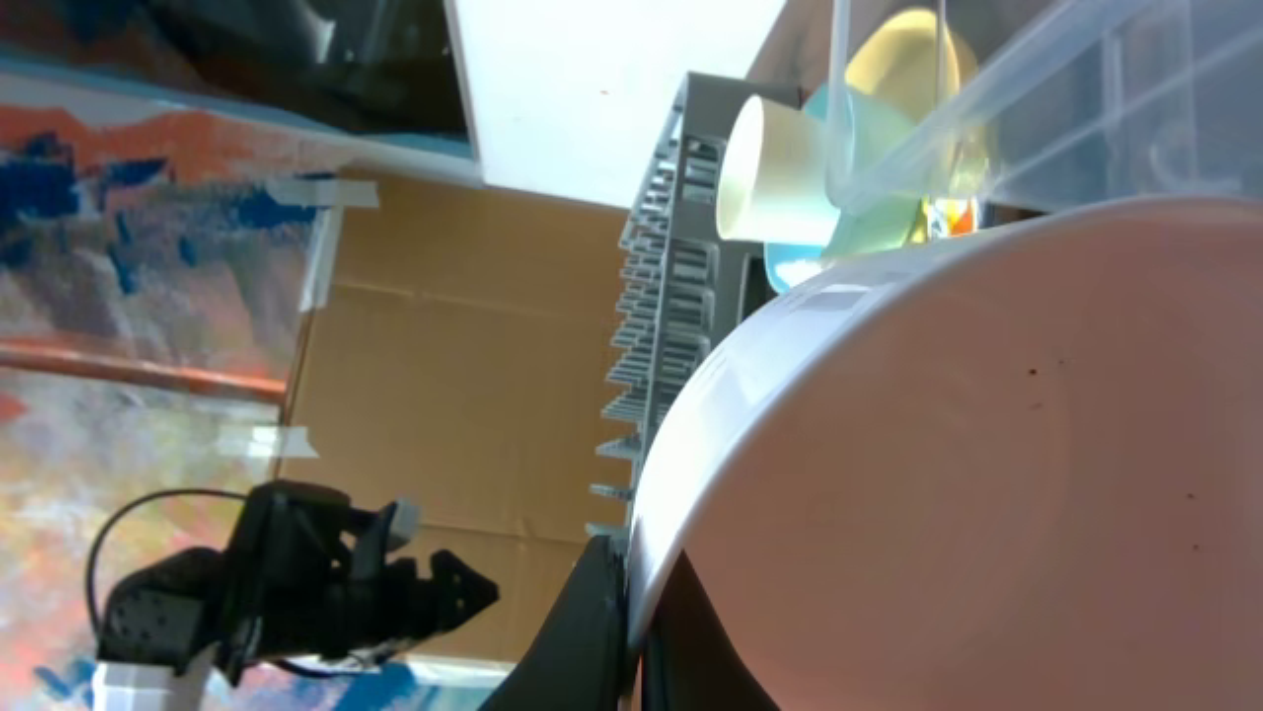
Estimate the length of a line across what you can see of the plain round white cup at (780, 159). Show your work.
Real span ≈ 6.6 cm
Edges: (775, 239), (784, 107)
Apparent span = √((784 - 775)² + (239 - 107)²) = 132 px
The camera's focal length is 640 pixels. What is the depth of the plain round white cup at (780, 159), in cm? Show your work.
Distance = focal length × real span / apparent span = 640 × 6.6 / 132 = 32.0 cm
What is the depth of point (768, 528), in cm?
12.4
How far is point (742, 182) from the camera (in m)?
0.38
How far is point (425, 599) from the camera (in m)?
0.53
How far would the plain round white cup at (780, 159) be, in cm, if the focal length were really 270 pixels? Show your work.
Distance = focal length × real span / apparent span = 270 × 6.6 / 132 = 13.5 cm
